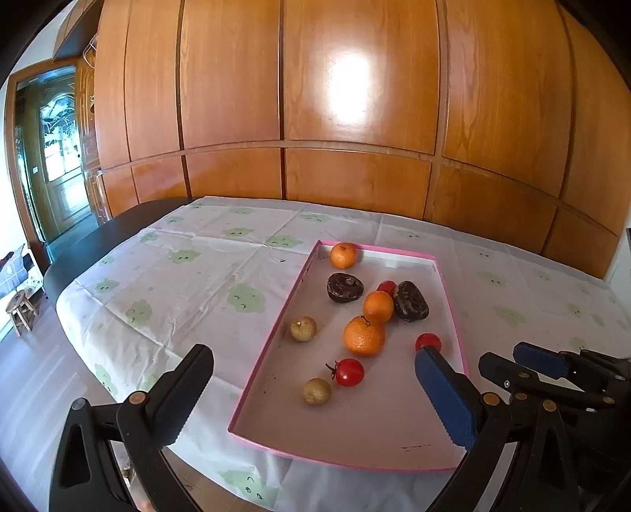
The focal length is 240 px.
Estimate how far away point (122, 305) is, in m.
0.288
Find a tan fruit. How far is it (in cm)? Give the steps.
Pixel: (303, 327)
Endpoints: (293, 336), (314, 320)
Span in the image = √((314 − 293)² + (336 − 320)²) = 26 px
Actual span ≈ 2.7 cm
Distance = focal length × actual span ÷ span in the image = 240 × 2.7 ÷ 26 = 24.9 cm
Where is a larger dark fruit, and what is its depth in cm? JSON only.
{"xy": [410, 306], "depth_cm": 25.3}
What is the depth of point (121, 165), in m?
0.769
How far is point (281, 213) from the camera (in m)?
0.539
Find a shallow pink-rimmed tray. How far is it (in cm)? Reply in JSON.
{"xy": [382, 423], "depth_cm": 17.2}
